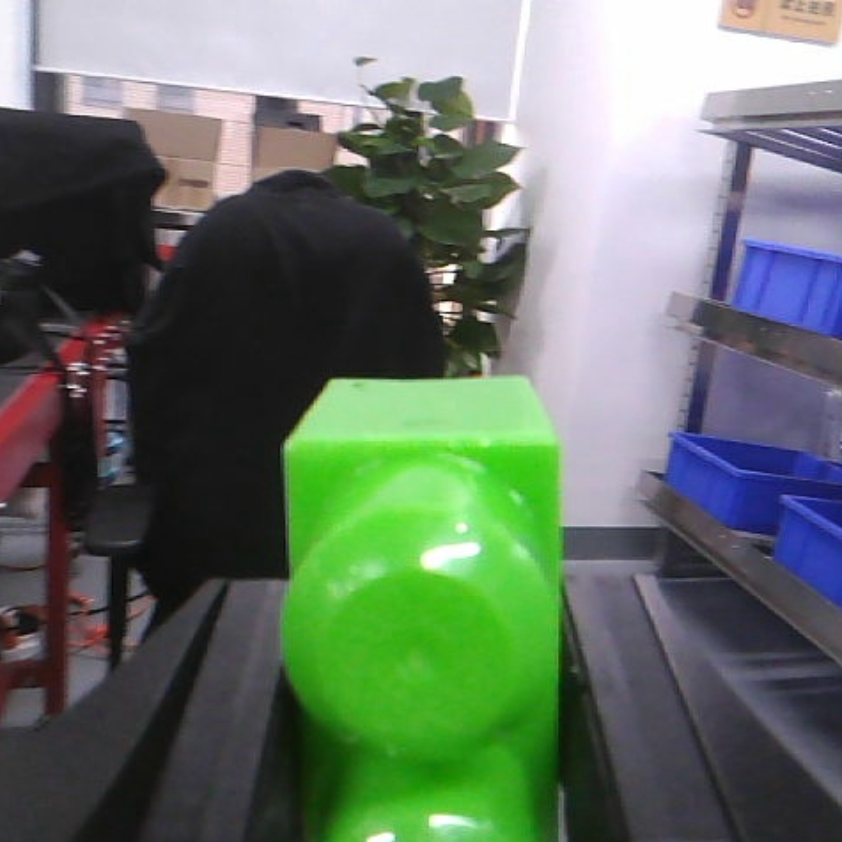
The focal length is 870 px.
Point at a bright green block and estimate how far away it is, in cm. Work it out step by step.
Pixel: (421, 534)
Opposite edges: (282, 614), (561, 614)
Span in the image = 561 - 282 = 279 px
Physical span ≈ 2.7 cm
Depth = focal length × physical span / span in the image = 870 × 2.7 / 279 = 8.4 cm
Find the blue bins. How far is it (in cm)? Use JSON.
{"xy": [754, 481], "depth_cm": 219.7}
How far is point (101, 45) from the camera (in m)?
2.915
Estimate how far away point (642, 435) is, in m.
2.705
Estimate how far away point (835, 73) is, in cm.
248.5
